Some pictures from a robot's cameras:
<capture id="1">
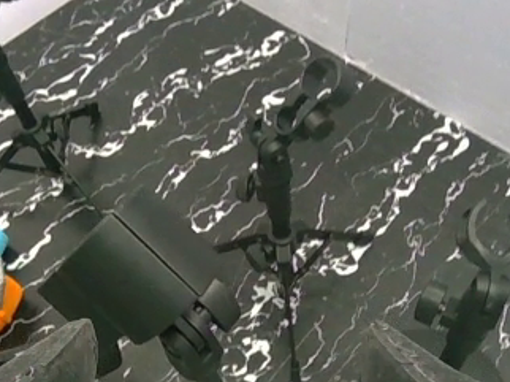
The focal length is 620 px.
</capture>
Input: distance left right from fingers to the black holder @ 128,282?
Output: Best guess: 31 millimeters left.
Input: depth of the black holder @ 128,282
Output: 197 millimeters.
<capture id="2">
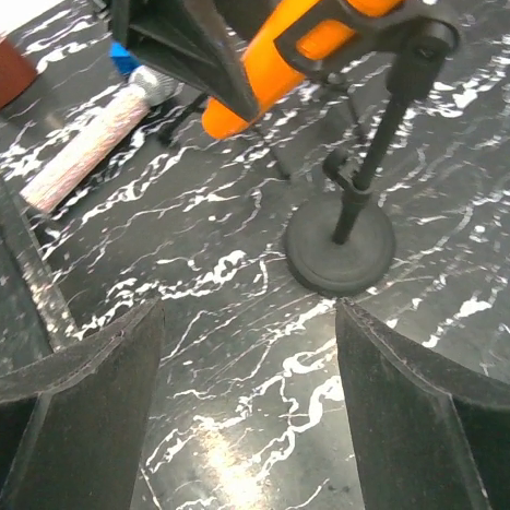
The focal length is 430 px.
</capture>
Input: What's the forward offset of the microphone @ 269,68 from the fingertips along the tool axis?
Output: About 125 millimeters.
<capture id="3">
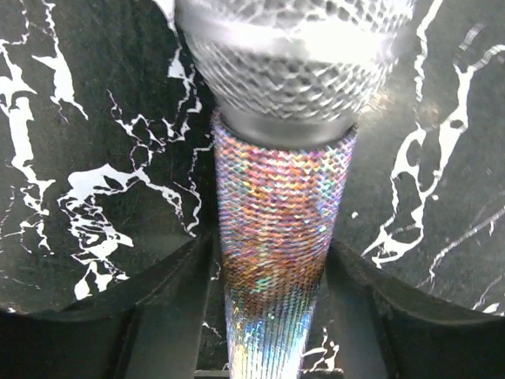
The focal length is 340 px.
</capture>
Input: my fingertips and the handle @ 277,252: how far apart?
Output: About 40 millimeters straight-line.
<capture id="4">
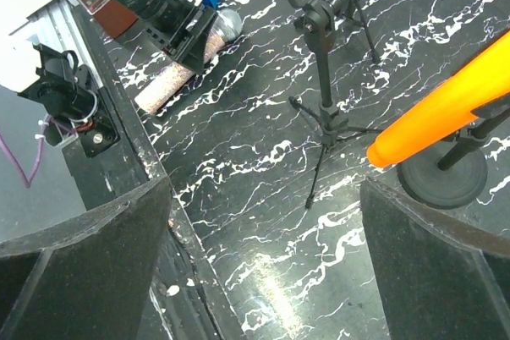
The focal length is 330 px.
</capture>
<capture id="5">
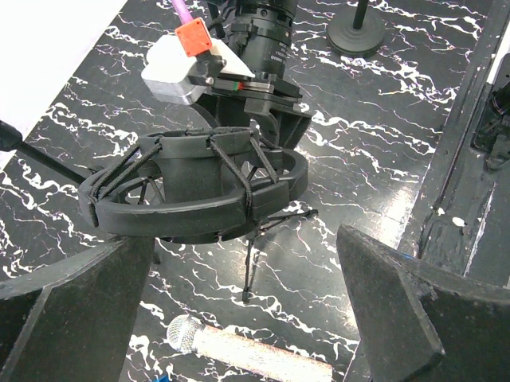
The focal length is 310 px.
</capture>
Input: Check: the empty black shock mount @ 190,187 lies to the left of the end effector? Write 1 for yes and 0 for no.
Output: 1
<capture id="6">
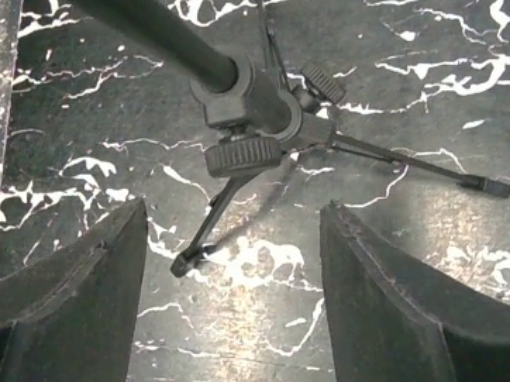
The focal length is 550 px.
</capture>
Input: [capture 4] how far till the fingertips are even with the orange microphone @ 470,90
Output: 77 millimeters from the fingertips.
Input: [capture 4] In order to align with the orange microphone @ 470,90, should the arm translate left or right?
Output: Easy: right.
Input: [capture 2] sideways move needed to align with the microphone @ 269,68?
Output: 9 millimeters right, more or less.
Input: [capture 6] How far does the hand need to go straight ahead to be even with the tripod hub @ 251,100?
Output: Around 37 millimeters forward.
